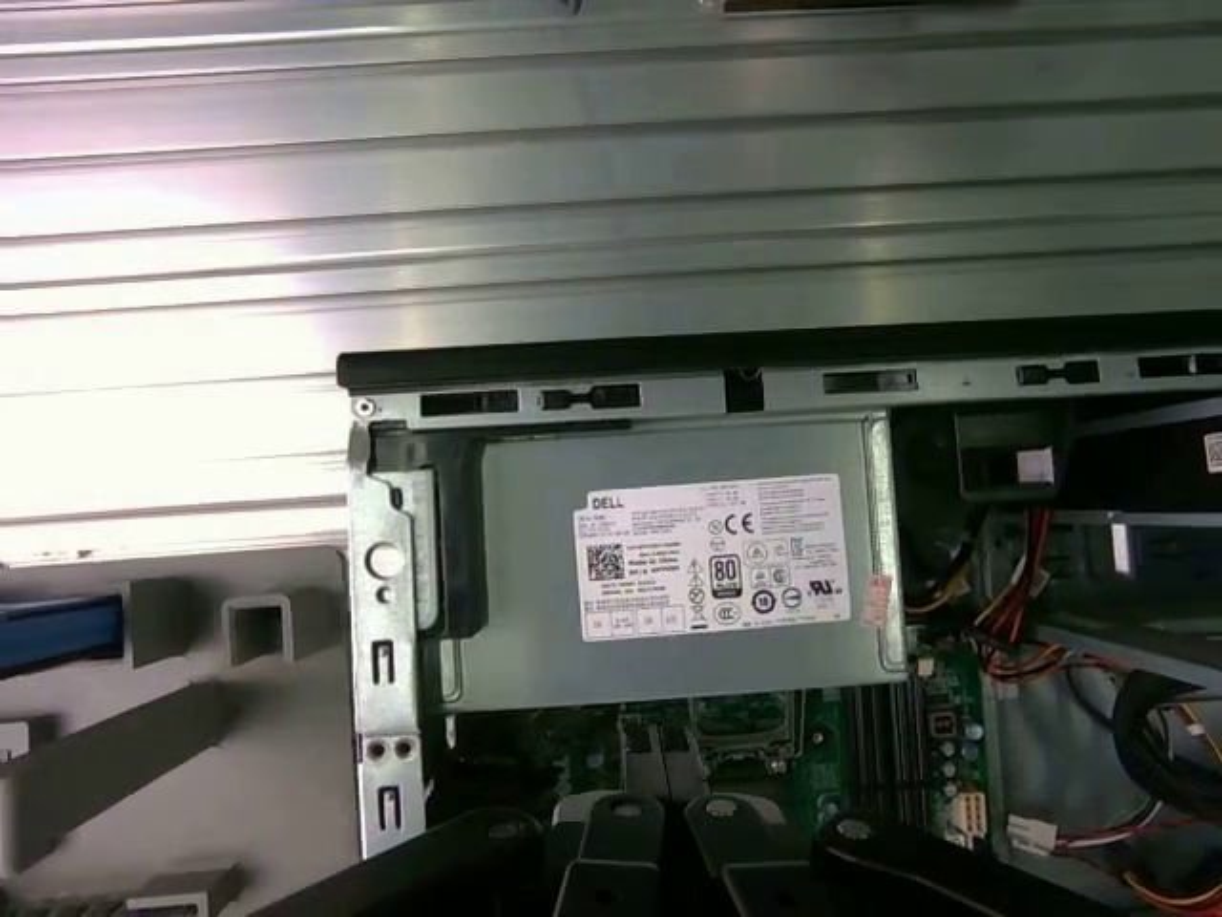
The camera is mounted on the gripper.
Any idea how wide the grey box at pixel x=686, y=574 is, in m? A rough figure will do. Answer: 0.08m
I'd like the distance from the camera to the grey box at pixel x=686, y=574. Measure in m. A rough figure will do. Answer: 0.22m
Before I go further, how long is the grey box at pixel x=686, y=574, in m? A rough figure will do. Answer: 0.12m
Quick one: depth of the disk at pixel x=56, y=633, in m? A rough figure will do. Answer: 0.29m
